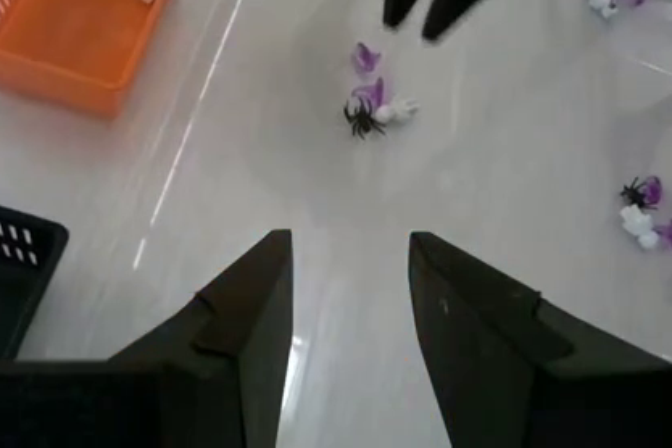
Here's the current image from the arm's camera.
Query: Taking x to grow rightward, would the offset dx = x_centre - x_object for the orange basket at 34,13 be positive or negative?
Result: positive
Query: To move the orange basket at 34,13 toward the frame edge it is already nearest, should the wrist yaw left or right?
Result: right
